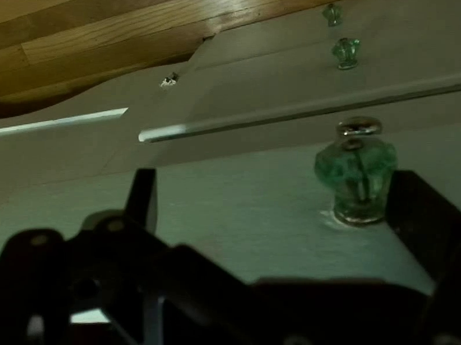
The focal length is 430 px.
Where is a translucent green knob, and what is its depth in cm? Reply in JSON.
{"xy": [346, 46], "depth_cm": 44.2}
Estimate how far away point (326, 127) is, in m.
0.369
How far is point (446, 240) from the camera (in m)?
0.123
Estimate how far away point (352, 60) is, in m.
0.449
